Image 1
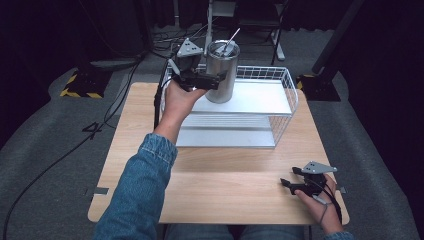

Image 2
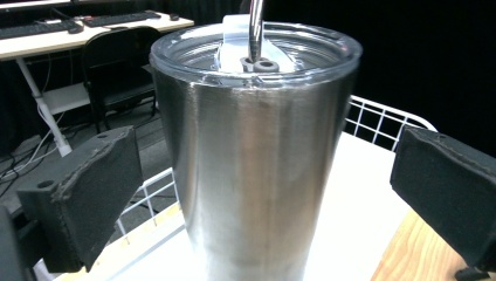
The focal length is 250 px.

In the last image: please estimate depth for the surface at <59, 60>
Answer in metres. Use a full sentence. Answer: The surface at <59, 60> appears at a camera distance of 1.6 m.
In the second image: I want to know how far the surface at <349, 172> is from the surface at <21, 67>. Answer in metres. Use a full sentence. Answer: Going straight from the surface at <349, 172> to the surface at <21, 67> covers 1.7 m.
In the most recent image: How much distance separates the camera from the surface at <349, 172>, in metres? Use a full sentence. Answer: The surface at <349, 172> sits 0.3 m from the camera.
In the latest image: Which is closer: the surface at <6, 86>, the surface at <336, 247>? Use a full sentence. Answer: Weighing the surface at <6, 86> against the surface at <336, 247> for camera distance, the nearer is the surface at <336, 247>.
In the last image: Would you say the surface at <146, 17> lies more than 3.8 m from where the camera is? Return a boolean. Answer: false
